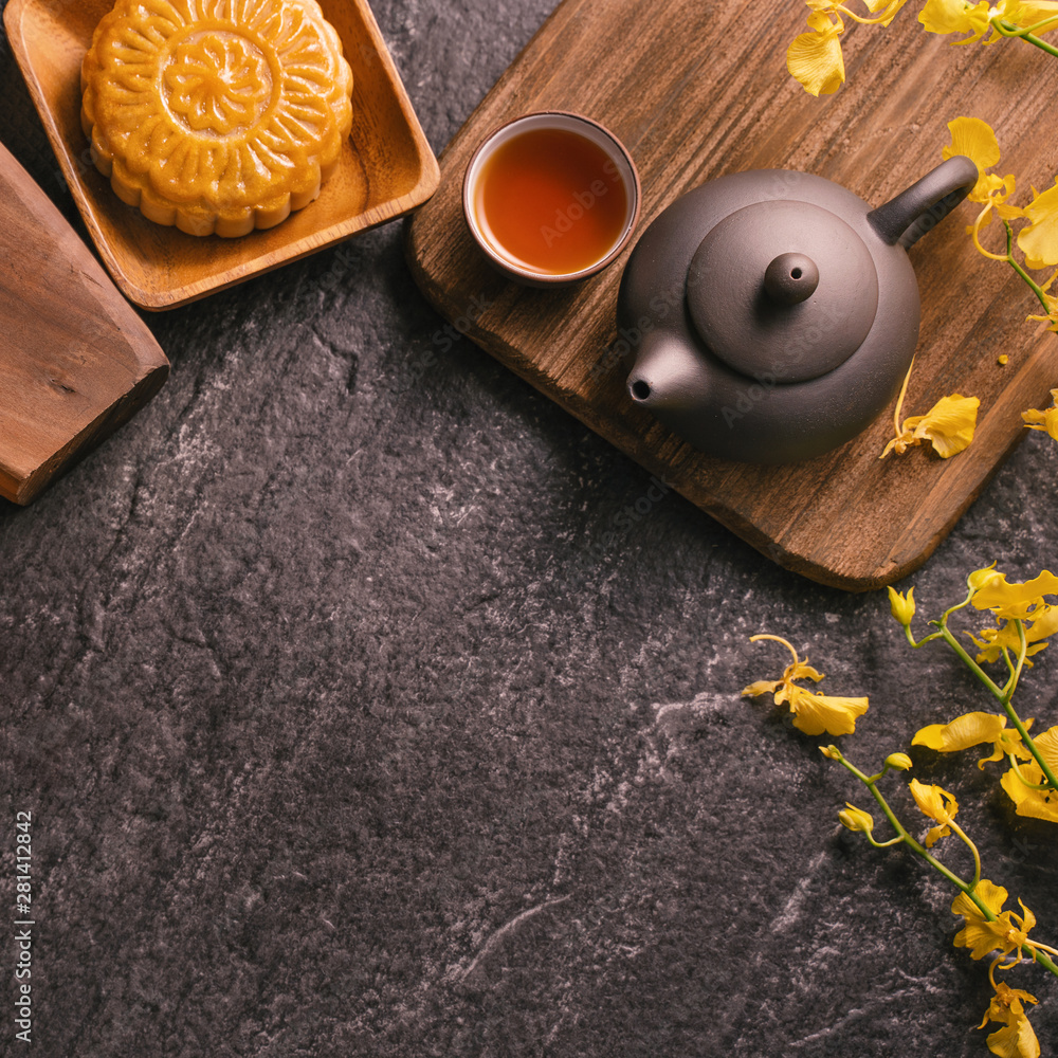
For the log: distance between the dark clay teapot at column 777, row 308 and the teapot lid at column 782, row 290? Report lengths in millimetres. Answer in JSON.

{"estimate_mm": 16}

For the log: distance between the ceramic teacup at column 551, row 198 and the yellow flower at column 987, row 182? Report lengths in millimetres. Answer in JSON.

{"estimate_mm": 154}

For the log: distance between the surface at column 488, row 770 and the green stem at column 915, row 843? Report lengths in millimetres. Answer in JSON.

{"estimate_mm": 162}

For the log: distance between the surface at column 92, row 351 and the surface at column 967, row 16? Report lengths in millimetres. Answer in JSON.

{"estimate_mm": 312}

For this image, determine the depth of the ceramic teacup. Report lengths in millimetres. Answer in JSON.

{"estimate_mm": 452}

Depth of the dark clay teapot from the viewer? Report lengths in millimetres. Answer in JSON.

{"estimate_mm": 385}

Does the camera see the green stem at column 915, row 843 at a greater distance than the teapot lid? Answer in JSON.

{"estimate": true}

